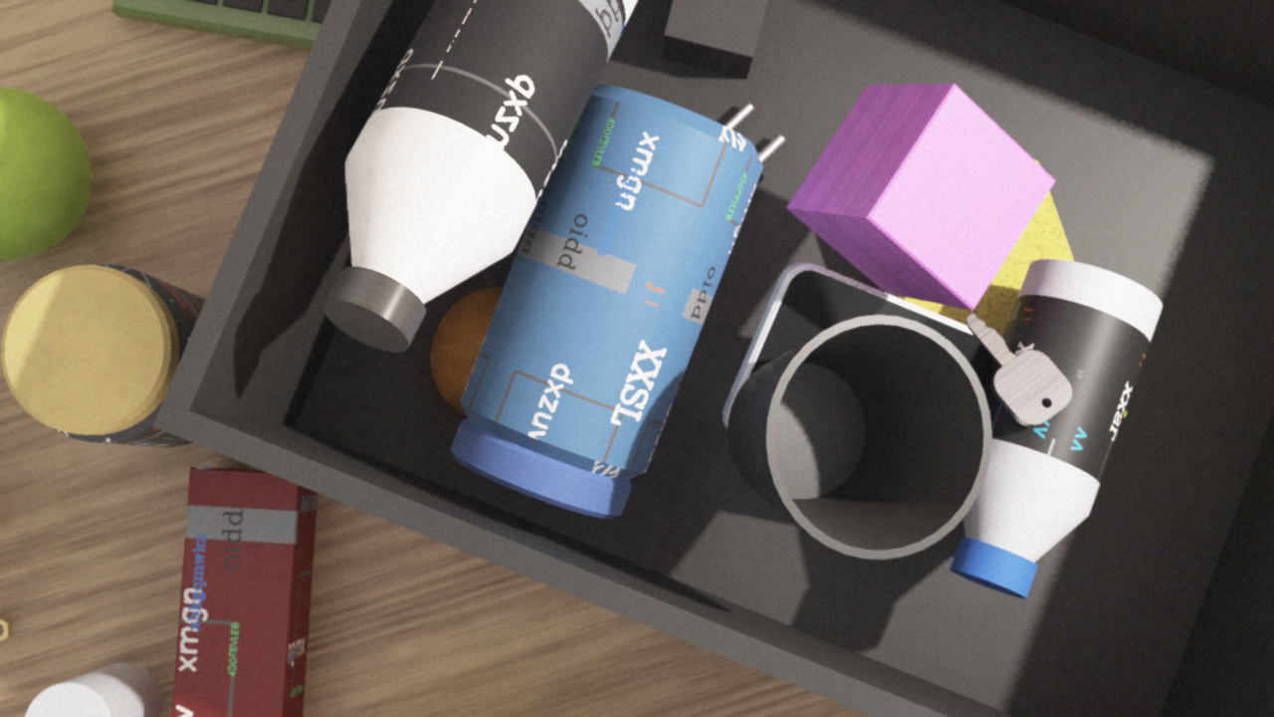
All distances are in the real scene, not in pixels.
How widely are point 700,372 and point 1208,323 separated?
218 millimetres

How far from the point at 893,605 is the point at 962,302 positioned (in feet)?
0.552

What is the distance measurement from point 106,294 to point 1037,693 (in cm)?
40.5

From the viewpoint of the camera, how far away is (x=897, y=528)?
22.11 inches

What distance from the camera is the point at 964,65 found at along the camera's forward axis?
2.300 ft

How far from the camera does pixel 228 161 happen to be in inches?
27.55

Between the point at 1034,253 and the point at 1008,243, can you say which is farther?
the point at 1034,253

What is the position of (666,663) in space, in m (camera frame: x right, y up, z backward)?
(0.012, -0.128, -0.685)

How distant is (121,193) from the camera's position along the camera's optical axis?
0.698 m

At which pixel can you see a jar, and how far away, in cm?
[605, 302], 56.3 cm

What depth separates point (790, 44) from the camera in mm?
701

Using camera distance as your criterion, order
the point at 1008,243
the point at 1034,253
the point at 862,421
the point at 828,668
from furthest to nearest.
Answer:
the point at 1034,253 > the point at 862,421 > the point at 1008,243 > the point at 828,668

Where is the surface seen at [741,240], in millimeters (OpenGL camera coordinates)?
(44, 50, -695)

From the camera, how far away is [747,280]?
69.4 cm

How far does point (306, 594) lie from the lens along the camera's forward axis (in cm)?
67.5

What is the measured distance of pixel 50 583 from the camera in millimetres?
686

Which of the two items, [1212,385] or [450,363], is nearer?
[450,363]

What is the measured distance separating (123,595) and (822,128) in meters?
0.356
